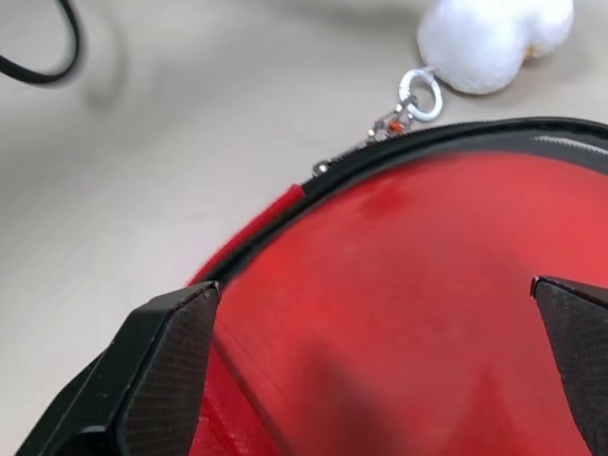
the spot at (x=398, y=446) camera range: 11 centimetres
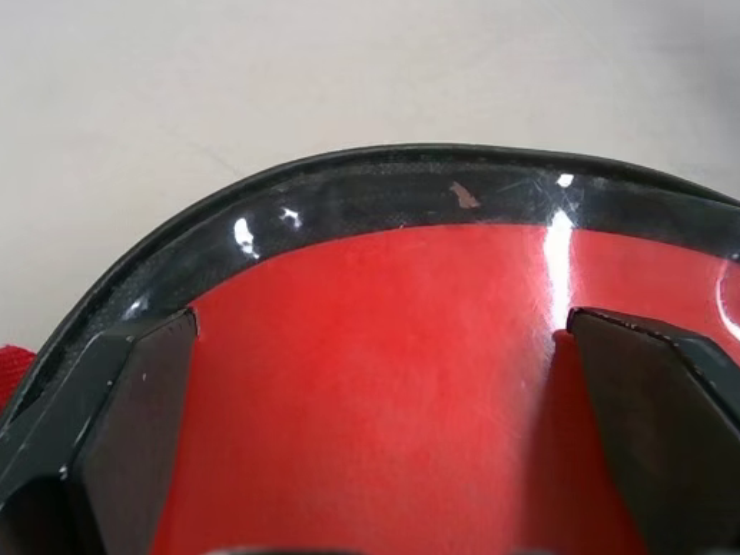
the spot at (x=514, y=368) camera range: 11 centimetres
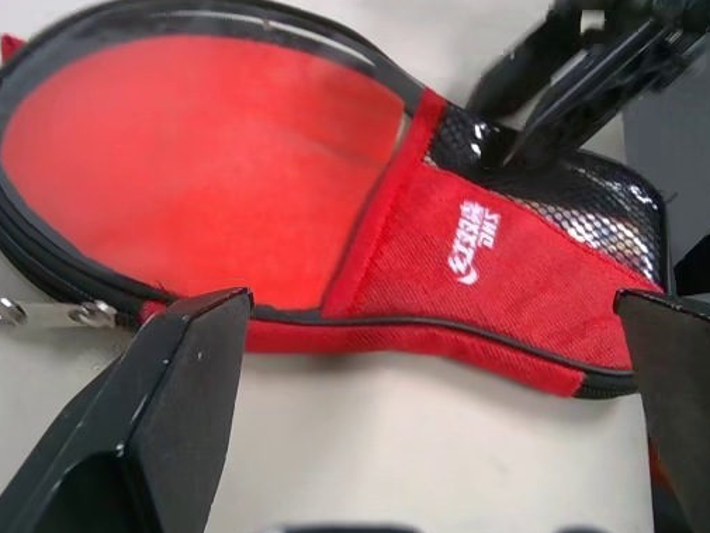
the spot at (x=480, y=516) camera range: 17 centimetres
